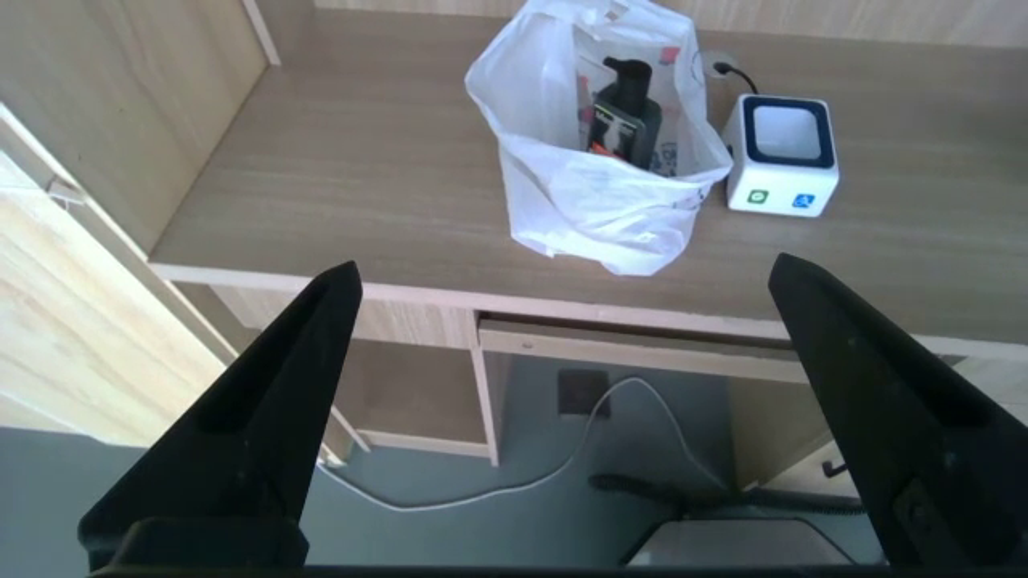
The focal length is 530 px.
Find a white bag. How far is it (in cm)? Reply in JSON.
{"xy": [604, 211], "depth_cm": 44.9}
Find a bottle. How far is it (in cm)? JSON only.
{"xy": [627, 113], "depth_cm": 47.8}
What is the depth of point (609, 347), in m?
0.574
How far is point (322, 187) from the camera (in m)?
0.561
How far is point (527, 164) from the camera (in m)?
0.484
